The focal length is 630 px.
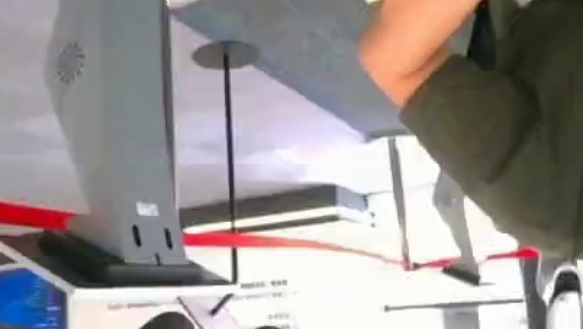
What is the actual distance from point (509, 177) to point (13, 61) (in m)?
2.346

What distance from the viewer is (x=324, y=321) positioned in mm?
5219

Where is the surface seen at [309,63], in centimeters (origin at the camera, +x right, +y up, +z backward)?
(7.4, 44.6, -285.1)

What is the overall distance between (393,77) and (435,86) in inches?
2.08

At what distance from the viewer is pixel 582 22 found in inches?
32.95

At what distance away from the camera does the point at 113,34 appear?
55.48 inches

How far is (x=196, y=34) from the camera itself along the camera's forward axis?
98.46 inches

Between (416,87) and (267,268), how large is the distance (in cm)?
478.2

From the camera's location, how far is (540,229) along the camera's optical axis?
2.593 ft

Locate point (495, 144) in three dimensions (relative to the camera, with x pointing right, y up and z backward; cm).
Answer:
(24.3, 2.3, -78.1)

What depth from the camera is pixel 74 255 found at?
1.293 meters

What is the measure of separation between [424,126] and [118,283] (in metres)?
0.713

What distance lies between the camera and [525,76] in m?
0.856

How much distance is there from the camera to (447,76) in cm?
79.2

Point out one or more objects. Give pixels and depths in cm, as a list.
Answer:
- grey sensor stand (110, 78): 136.9 cm
